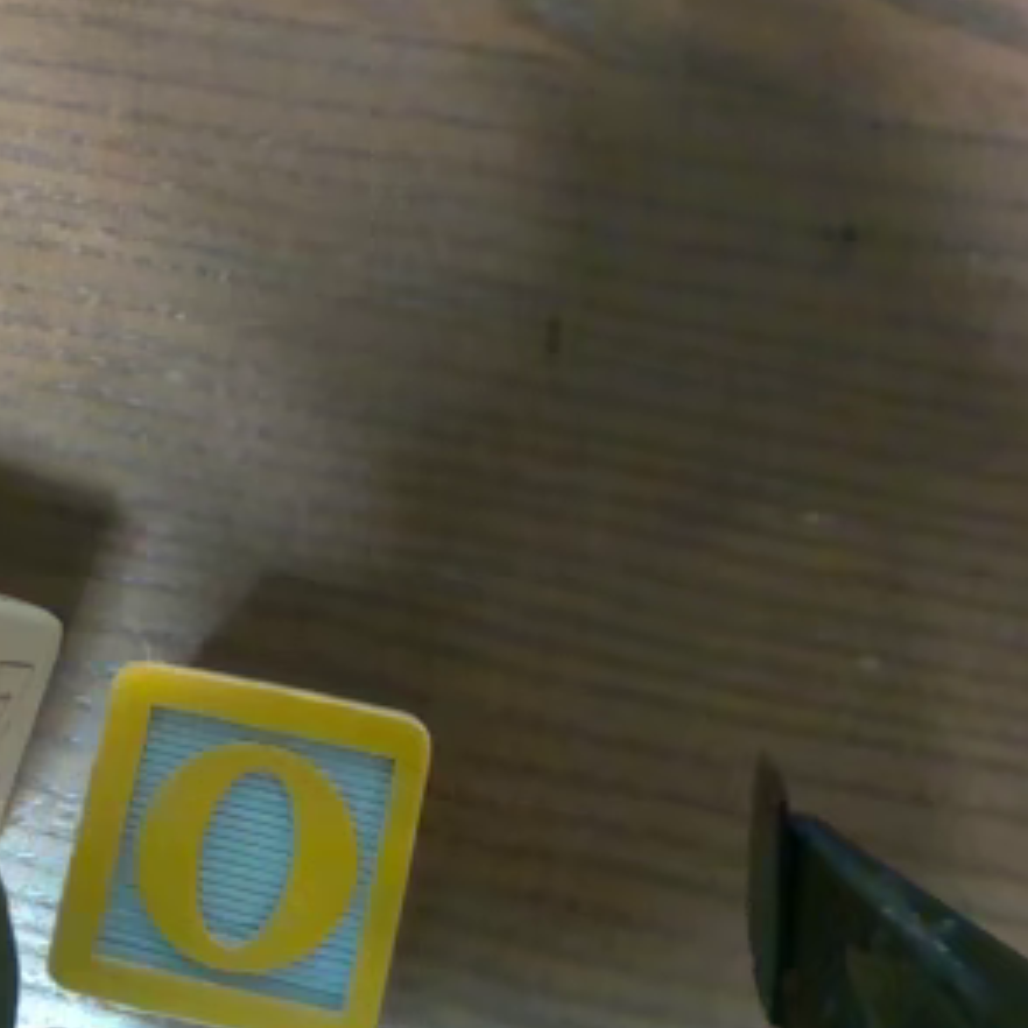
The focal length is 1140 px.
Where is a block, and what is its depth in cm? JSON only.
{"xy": [225, 924], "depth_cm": 9.9}
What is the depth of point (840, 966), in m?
0.081
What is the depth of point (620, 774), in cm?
12.9
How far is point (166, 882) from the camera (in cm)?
10.0
